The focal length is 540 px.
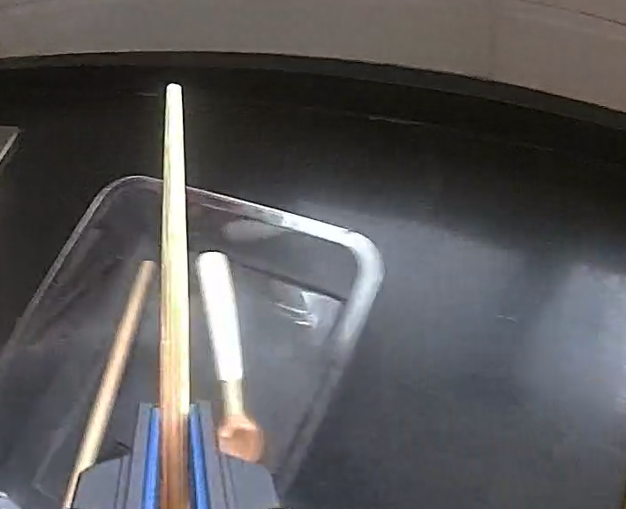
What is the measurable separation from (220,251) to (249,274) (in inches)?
1.08

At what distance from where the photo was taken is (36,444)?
0.323m

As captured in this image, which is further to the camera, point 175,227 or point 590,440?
point 590,440

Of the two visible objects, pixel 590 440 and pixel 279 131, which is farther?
pixel 279 131

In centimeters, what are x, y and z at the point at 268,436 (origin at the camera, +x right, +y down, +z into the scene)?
(-2.3, 10.7, 30.9)

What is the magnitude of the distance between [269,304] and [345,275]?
0.194ft

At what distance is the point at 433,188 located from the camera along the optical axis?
0.375 metres

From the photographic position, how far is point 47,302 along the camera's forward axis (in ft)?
1.086

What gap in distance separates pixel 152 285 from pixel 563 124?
31.7 centimetres

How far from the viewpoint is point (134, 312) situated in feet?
1.196

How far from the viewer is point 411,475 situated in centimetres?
28.7

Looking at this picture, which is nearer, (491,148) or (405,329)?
(405,329)

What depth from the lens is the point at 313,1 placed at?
0.350 meters

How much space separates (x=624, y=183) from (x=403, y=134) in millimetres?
175

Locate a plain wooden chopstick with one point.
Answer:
(172, 240)

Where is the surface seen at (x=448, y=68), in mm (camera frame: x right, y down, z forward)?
(102, -130, 365)

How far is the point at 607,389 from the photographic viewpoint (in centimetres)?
29.0

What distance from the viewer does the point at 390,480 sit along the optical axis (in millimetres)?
288
